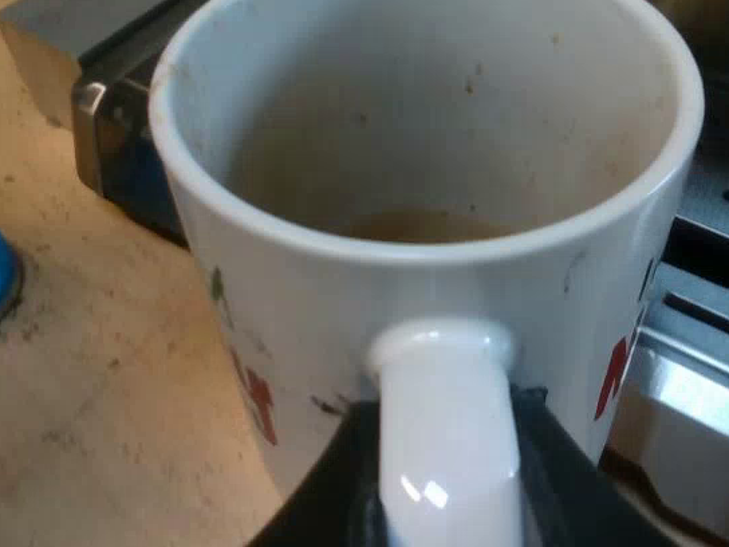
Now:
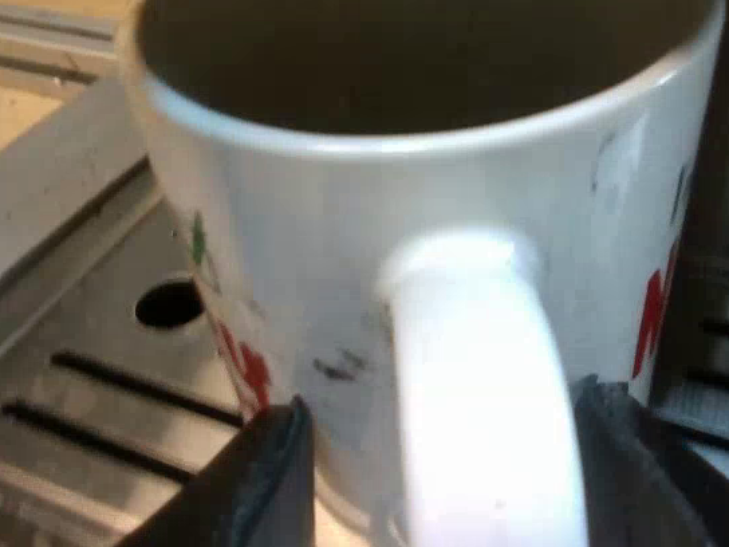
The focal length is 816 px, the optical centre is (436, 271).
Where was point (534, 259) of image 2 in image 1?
moved
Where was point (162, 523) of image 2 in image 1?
on the gripper
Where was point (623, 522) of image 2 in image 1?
on the gripper
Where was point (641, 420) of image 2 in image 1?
on the gripper
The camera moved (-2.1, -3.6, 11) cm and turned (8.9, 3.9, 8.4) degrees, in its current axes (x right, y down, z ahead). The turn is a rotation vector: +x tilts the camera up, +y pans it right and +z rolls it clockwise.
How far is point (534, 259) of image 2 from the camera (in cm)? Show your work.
In image 1: it moved, so can't triangulate
Depth by eye ~ 10.7 cm
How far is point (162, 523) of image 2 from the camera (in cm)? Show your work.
In image 1: it moves with the camera, so can't triangulate
Depth by eye ~ 8.1 cm
